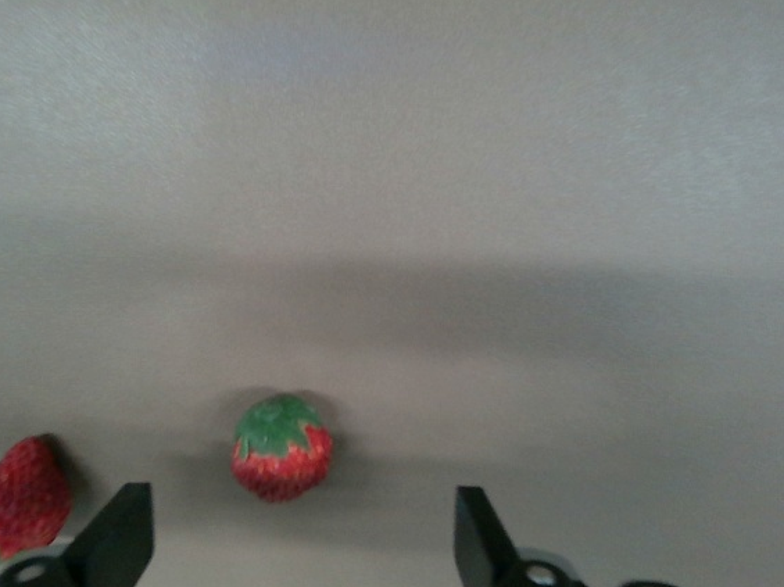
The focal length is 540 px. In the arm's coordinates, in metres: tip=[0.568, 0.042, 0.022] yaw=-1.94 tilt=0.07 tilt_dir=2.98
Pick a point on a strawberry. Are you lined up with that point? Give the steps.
Strawberry: pixel (283, 444)
Spot straight below the gripper: (310, 485)
Gap right in the image ~ -0.009 m
Gap up in the image ~ 0.014 m
Image right, in the arm's axes = (cos(yaw), sin(yaw)) = (cos(-1.94), sin(-1.94)) = (-0.361, -0.933)
Image up, in the arm's axes = (-sin(yaw), cos(yaw)) = (0.933, -0.361)
Move = gap right * image right + gap up * image up = -0.009 * (-0.361, -0.933) + 0.014 * (0.933, -0.361) = (0.016, 0.003) m
Target = tip + move = (0.568, 0.042) + (0.016, 0.003) = (0.584, 0.045) m
Length of the move = sqrt(0.016**2 + 0.003**2) = 0.016 m
Lined up (within 0.02 m)? 0.016 < 0.02, so yes
